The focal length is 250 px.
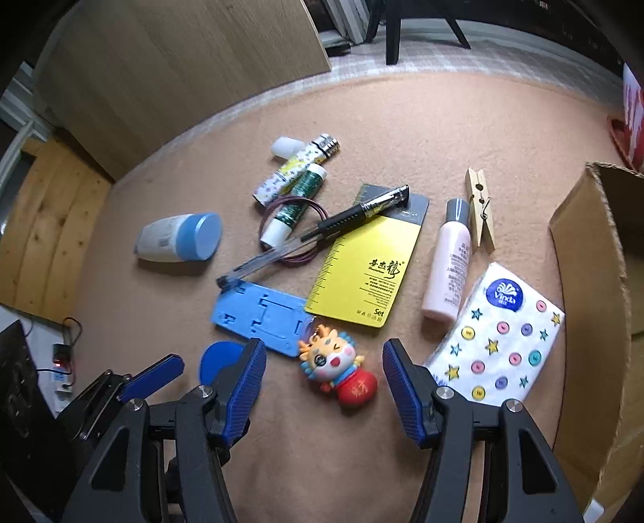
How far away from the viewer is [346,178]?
0.174 meters

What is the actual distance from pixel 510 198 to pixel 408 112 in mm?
117

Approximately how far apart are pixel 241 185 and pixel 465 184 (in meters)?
0.189

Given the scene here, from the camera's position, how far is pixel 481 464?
91mm

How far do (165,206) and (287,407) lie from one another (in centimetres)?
27.5

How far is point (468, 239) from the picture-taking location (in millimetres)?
119

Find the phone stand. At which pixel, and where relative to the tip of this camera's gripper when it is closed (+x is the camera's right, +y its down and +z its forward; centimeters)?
(257, 314), offset (-4.4, -1.3, 3.0)

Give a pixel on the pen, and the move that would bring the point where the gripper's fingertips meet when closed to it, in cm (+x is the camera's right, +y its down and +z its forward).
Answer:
[322, 229], offset (-0.2, -6.7, 2.5)

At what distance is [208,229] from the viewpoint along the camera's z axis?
0.607 ft

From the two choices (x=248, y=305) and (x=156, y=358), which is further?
(x=156, y=358)

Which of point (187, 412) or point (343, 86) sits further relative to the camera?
point (343, 86)

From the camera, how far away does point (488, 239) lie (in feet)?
0.398

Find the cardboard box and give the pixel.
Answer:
(591, 282)

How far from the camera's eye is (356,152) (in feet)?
0.586

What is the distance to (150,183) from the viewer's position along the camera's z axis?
30.6cm

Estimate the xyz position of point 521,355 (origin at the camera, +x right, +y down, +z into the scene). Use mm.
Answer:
(90, 34, 83)

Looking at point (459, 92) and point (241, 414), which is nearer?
point (241, 414)

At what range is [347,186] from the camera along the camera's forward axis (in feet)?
0.563

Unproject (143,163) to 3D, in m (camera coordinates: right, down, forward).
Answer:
(-0.362, -0.234, 0.363)

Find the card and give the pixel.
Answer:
[362, 274]

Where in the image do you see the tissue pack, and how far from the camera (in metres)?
(503, 338), 0.088 metres

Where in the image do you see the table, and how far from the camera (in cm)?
[442,121], 16.1 cm

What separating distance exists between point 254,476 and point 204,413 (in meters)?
0.120
